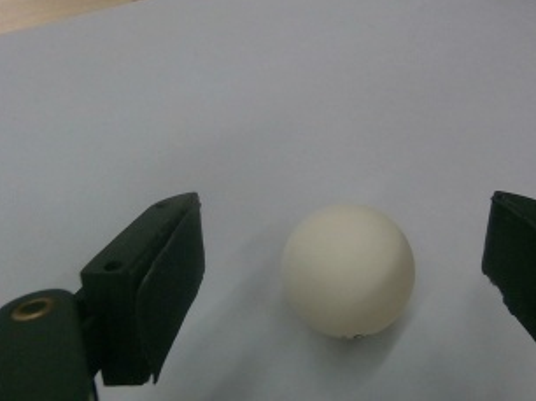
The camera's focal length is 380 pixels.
> The white ball should sit in the middle of the final image. Trimming is not allowed, only adding canvas: which side, left or right?
right
> Does a leftward nudge carry the white ball toward the centre or away from the centre of the image?
toward the centre
